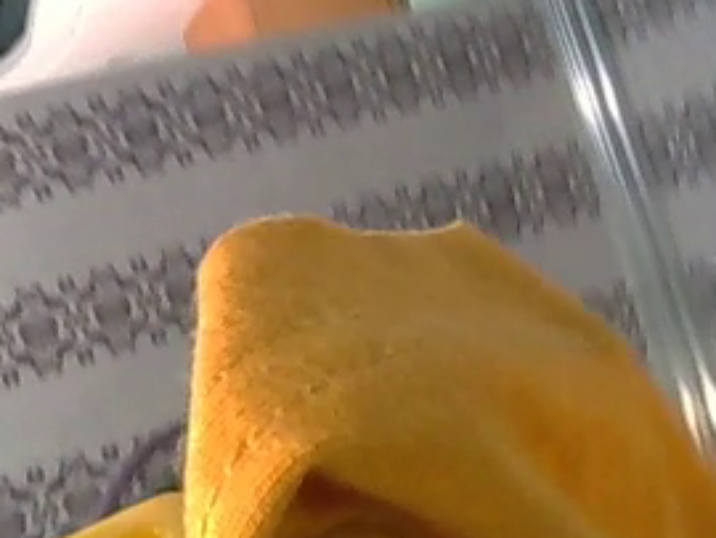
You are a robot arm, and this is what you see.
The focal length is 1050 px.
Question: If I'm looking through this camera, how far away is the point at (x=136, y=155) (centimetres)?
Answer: I'd estimate 83.3 centimetres.

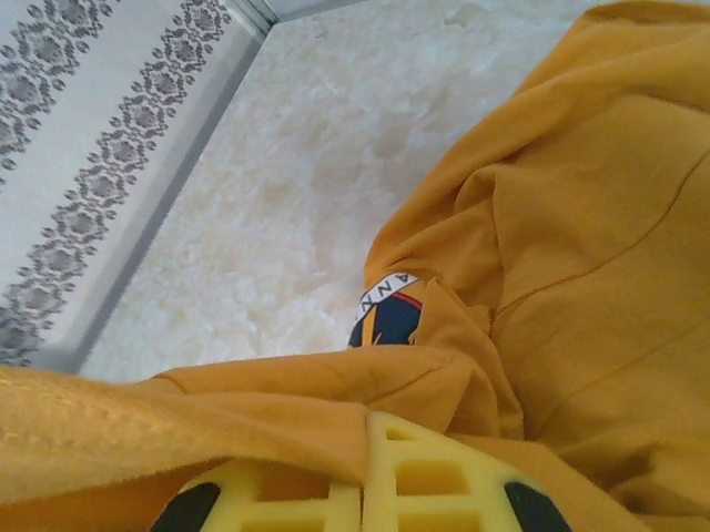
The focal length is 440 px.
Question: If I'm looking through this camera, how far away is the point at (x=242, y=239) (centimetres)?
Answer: I'd estimate 48.0 centimetres.

